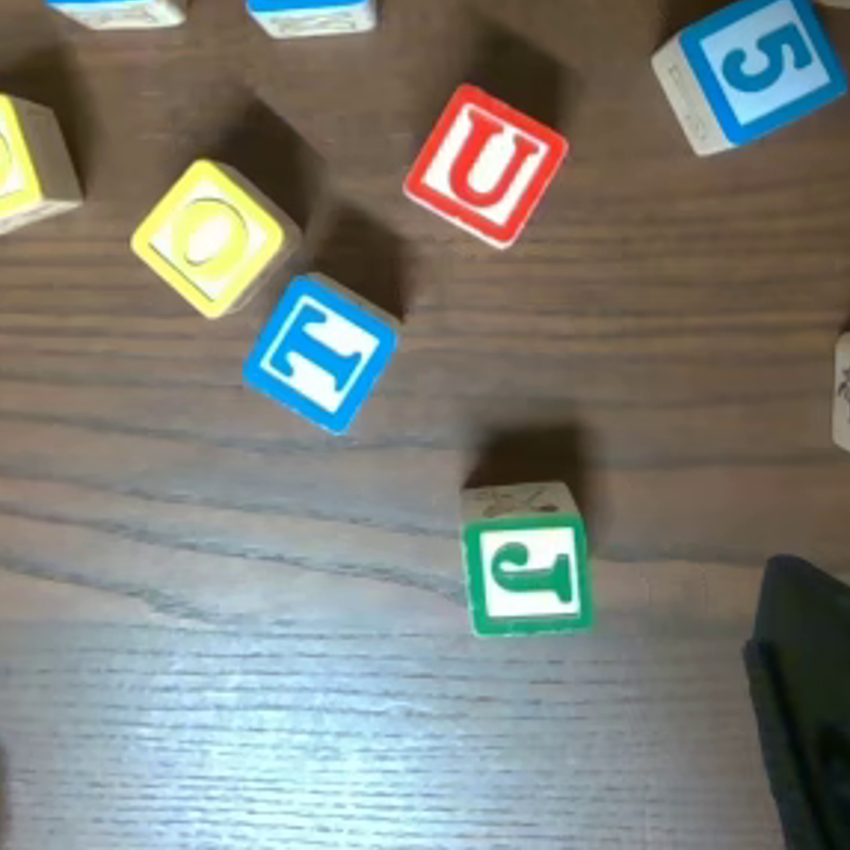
In a mirrored, selfie-style preview of this shot, which way from the green-faced cube @ 525,537 is the yellow cube @ 214,238: left or right?
Answer: Right
If I exchange the positions of the yellow cube @ 214,238 and the red-faced cube @ 493,155, which way does the red-faced cube @ 493,155 travel in this photo, right or left?
Answer: Left
After a quarter turn clockwise of the image, which of the red-faced cube @ 493,155 or the green-faced cube @ 525,537 lies closer to the right edge?
Answer: The red-faced cube
